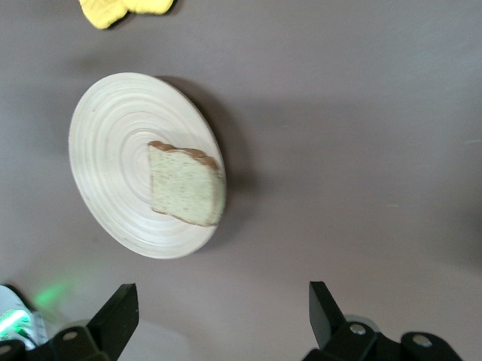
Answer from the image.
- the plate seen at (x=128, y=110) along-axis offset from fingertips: 12 inches.
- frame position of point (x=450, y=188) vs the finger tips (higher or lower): Higher.
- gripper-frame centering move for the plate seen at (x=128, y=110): To line the gripper up with the plate seen at (x=128, y=110) in its own frame, it should move 7 inches to the left and 5 inches up.
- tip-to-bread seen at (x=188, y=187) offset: Left by 3 inches, up by 1 inch and forward by 11 inches.
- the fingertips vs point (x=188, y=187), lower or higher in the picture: Lower.
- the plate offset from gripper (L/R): Left by 7 inches.
